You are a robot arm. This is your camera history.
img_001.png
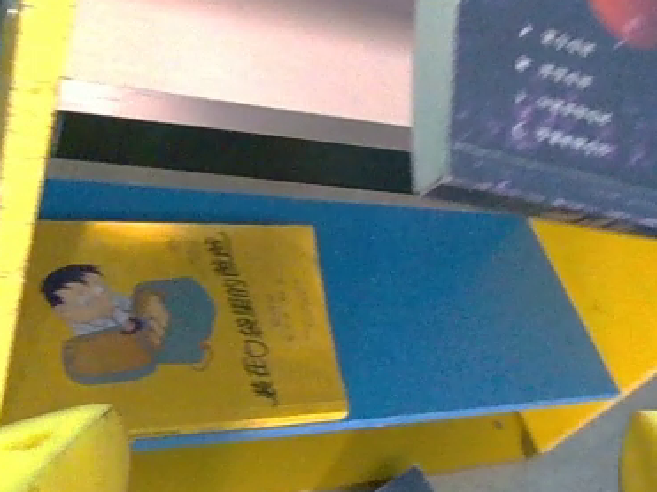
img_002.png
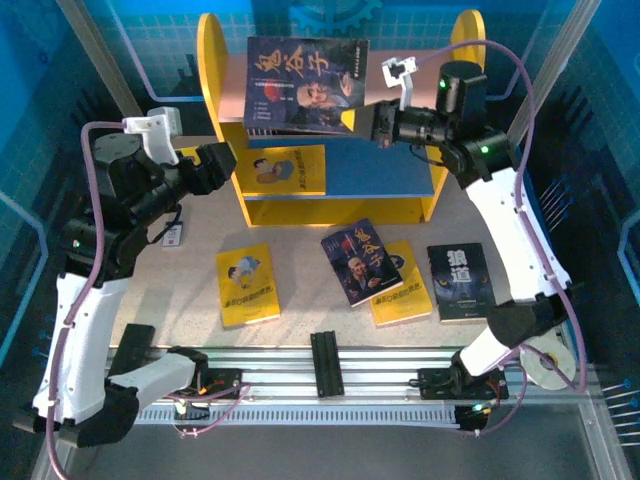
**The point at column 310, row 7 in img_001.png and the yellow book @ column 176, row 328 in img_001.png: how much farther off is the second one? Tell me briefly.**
About 18.0 cm.

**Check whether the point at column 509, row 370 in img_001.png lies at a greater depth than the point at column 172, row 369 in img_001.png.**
yes

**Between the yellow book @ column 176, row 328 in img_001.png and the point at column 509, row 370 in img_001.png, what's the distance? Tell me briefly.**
About 27.0 cm.

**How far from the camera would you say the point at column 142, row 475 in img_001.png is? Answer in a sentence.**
I'd estimate 53.8 cm.

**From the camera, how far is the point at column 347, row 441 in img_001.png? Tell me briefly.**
Roughly 62.2 cm.

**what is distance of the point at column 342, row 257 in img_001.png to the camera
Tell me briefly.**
Somewhere near 56.1 cm.

